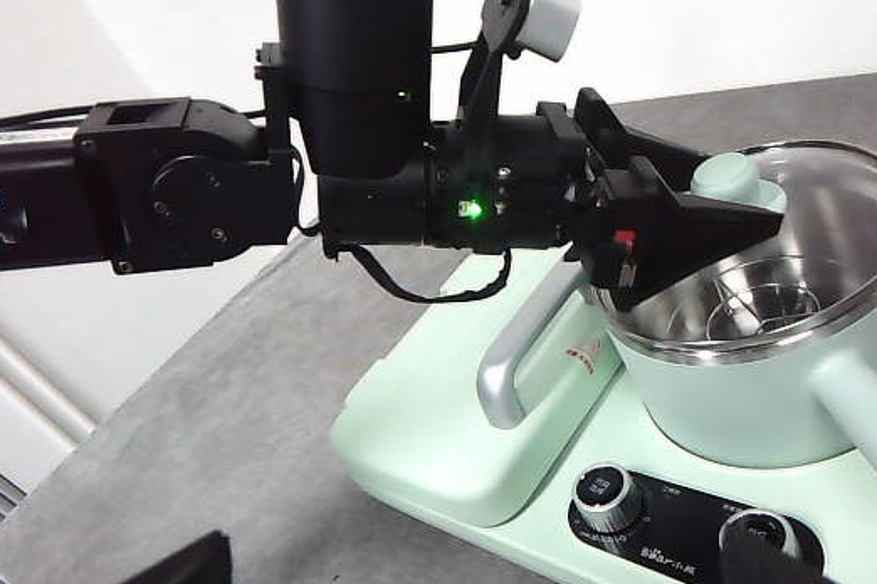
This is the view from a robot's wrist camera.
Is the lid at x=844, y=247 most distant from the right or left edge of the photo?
Left.
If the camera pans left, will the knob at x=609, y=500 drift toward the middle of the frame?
No.
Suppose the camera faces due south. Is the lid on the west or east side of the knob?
West.
